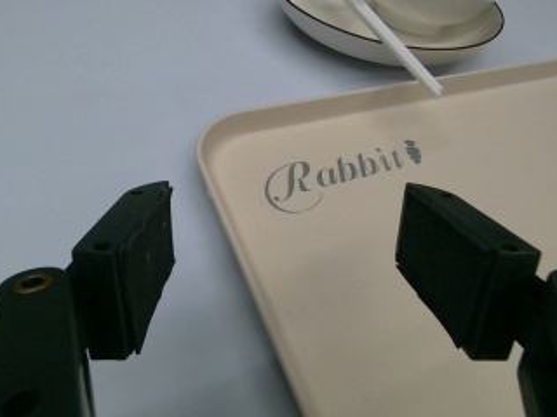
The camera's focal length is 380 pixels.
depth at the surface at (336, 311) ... 154 millimeters
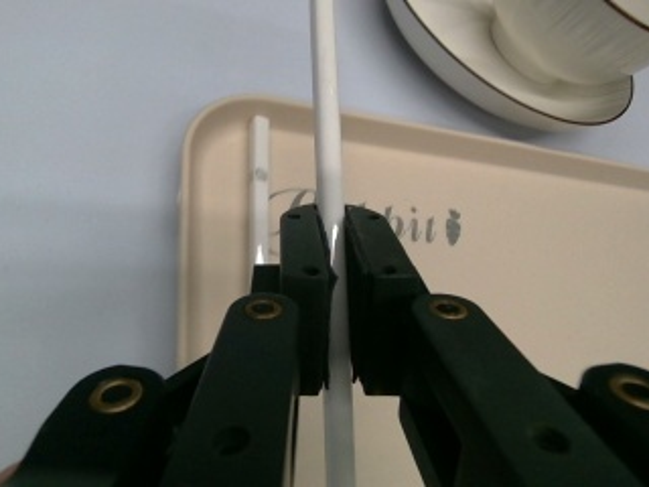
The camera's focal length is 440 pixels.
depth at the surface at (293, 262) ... 85 millimeters
